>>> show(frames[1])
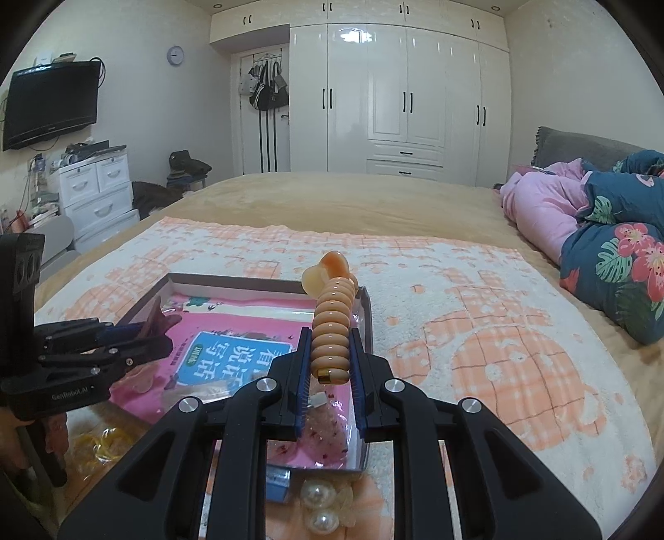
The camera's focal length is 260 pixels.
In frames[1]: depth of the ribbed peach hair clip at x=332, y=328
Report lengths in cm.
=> 11
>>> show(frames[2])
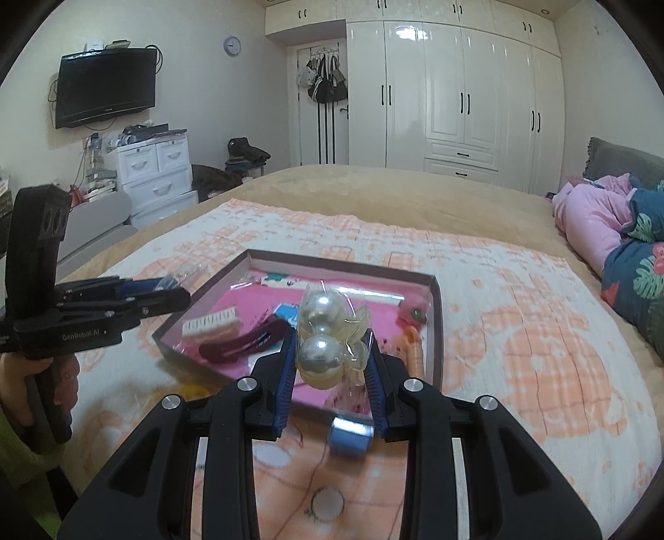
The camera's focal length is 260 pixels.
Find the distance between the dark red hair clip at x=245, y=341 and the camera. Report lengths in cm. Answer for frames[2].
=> 25
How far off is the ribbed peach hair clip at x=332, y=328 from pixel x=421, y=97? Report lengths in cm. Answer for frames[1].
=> 269
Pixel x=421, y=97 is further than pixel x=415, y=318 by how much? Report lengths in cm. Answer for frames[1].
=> 164
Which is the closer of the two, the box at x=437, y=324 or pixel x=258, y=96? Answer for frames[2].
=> box at x=437, y=324
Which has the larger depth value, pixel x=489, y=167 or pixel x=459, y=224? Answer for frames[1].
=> pixel x=489, y=167
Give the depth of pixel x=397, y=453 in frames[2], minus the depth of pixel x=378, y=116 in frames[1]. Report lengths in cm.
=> -196
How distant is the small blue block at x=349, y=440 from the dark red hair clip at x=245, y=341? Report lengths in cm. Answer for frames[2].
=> 15
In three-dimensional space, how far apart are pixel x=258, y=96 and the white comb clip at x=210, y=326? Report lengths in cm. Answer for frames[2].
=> 298
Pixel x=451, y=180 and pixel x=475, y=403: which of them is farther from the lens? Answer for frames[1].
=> pixel x=451, y=180
